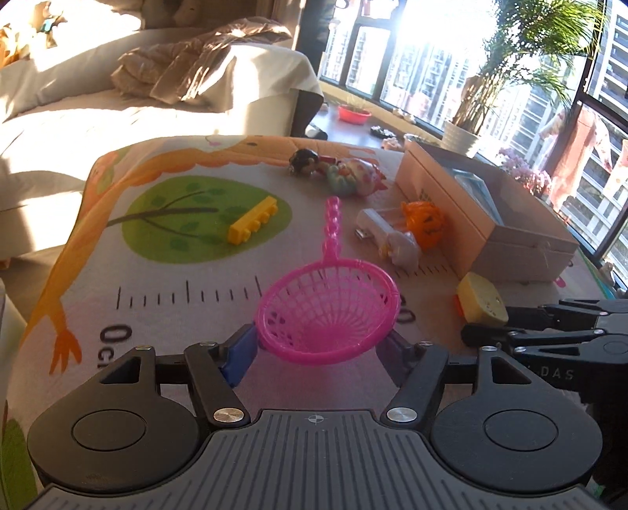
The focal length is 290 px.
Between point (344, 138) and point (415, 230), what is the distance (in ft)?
7.021

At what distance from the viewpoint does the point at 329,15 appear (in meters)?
1.111

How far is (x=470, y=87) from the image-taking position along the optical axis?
1.618 metres

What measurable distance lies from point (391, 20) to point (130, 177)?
330.7 cm

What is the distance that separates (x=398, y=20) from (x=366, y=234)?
128.12 inches

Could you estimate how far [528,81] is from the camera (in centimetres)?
134.2

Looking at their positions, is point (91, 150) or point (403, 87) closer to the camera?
point (91, 150)

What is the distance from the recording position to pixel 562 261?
27.2 cm

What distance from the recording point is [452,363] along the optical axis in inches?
3.38

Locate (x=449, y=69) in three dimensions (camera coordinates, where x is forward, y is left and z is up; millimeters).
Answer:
(2139, -1279, 1793)

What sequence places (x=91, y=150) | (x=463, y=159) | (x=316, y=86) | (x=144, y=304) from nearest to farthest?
(x=144, y=304) < (x=463, y=159) < (x=91, y=150) < (x=316, y=86)

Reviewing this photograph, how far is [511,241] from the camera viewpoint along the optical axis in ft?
0.768

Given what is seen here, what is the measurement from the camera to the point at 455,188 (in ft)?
0.887

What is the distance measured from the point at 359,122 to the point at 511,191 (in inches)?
100.38

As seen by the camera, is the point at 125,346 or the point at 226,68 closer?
the point at 125,346

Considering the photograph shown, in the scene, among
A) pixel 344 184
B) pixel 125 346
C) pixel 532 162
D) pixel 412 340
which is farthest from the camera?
pixel 532 162

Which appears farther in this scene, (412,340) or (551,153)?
(551,153)

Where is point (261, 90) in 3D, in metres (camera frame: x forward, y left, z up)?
(0.767, 0.159, 0.505)

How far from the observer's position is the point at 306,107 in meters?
0.874

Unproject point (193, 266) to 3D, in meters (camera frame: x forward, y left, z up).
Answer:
(0.206, 0.090, -0.005)

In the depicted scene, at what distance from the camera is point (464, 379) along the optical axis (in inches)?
3.25

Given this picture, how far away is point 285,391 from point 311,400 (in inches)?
0.60

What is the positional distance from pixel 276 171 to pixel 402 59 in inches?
122.31
